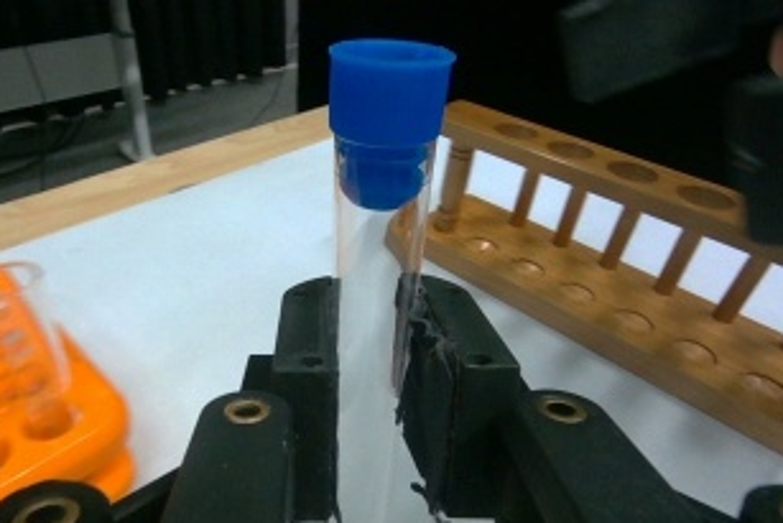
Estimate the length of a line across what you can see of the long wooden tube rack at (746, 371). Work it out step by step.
Actual span ≈ 8.9 cm
Edge pixels: (619, 362), (715, 185)
Apparent span = √((715 - 619)² + (362 - 185)²) = 201 px
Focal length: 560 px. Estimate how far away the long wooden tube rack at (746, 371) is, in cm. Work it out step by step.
Distance = focal length × actual span / apparent span = 560 × 8.9 / 201 = 24.8 cm
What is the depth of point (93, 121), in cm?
204.0
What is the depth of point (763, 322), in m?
0.300
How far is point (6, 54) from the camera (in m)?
1.432
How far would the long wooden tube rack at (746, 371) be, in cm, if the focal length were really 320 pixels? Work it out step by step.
Distance = focal length × actual span / apparent span = 320 × 8.9 / 201 = 14.2 cm
